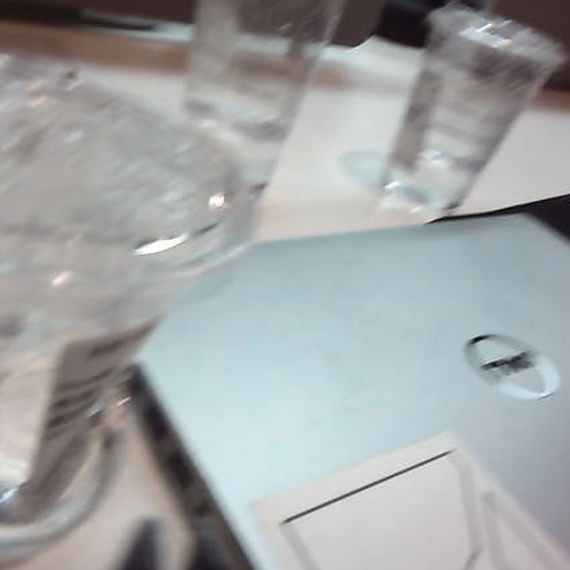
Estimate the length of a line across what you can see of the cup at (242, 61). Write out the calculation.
Actual span ~ 6.8 cm
Edge pixels: (194, 40), (304, 88)
Span in pixels = sqrt((304 - 194)**2 + (88 - 40)**2) = 120 px
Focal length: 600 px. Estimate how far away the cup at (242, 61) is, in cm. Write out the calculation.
Distance = focal length * actual span / span in pixels = 600 * 6.8 / 120 = 34.0 cm
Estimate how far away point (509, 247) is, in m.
0.38
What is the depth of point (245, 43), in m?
0.33
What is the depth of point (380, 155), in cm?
54.0
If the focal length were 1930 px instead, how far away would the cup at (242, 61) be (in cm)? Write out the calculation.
Distance = focal length * actual span / span in pixels = 1930 * 6.8 / 120 = 109.4 cm
